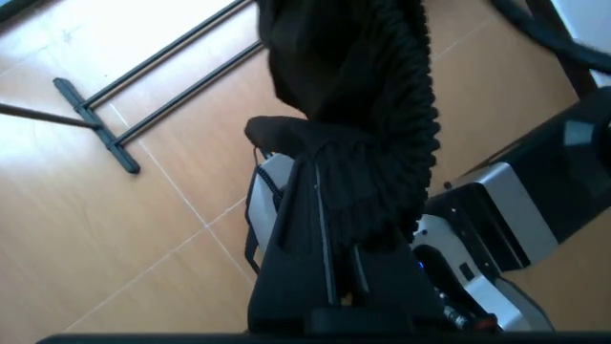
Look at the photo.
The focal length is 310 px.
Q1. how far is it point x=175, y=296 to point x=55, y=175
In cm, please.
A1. 59.9 cm

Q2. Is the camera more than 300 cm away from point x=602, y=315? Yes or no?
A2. No

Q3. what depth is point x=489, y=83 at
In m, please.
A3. 1.323 m

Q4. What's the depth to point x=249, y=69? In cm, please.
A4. 116.2 cm

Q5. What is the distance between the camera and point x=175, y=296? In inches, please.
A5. 45.4 in

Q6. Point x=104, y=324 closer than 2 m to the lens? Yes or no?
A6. Yes

